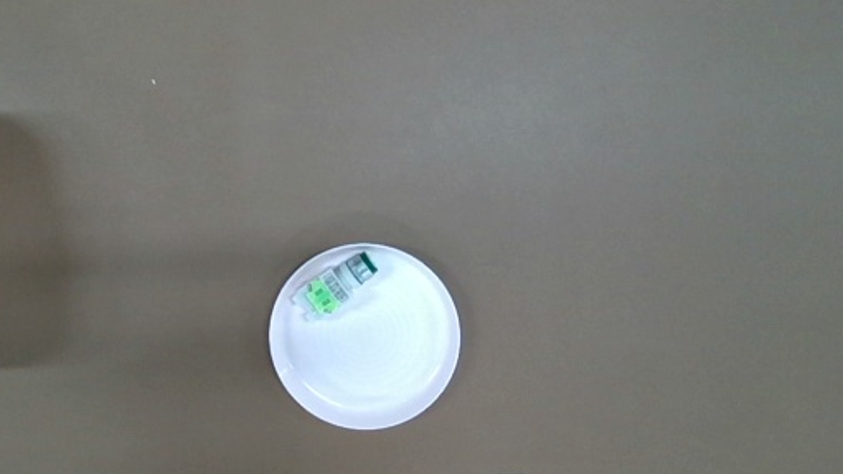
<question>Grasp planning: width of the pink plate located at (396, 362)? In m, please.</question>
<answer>About 0.186 metres.</answer>
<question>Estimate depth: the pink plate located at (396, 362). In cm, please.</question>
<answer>About 63.4 centimetres.</answer>
